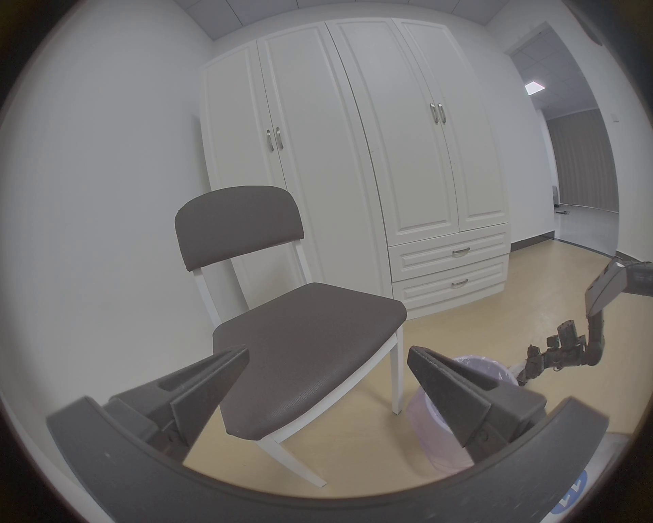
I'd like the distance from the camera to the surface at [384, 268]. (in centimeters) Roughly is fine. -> Roughly 84 cm from the viewpoint.
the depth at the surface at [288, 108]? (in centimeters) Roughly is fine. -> About 65 cm from the camera.
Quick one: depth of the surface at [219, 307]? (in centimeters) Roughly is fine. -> Looks like 97 cm.
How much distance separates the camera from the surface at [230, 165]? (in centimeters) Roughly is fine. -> Approximately 73 cm.
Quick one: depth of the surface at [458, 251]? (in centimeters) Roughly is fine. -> That's 78 cm.
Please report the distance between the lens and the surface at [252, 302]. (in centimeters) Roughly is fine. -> Roughly 93 cm from the viewpoint.
